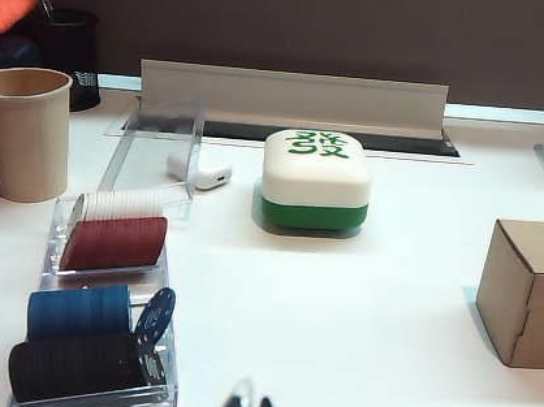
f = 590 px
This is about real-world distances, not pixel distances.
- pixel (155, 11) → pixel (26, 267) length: 397 millimetres
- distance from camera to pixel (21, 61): 576 millimetres
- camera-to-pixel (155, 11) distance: 706 millimetres
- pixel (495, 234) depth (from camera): 381 millimetres
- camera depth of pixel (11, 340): 355 millimetres
